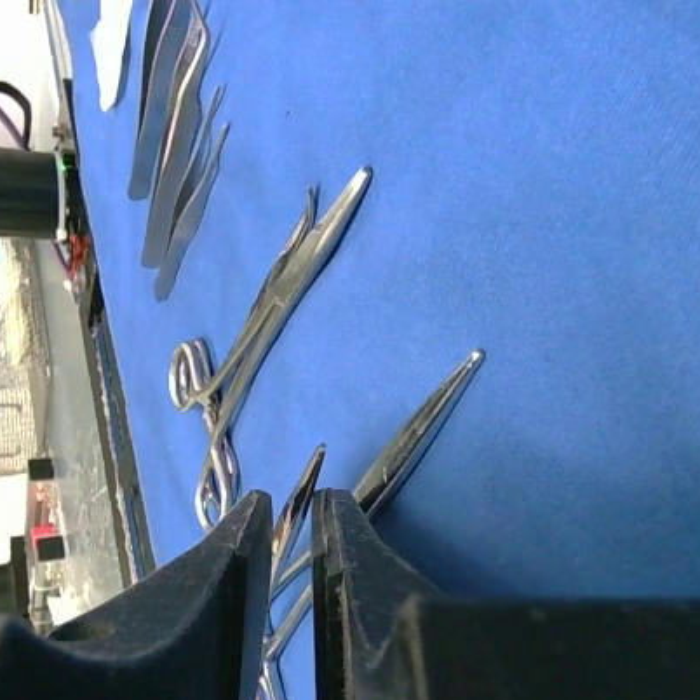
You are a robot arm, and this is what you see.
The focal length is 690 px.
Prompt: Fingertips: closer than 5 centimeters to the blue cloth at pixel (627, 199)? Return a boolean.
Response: False

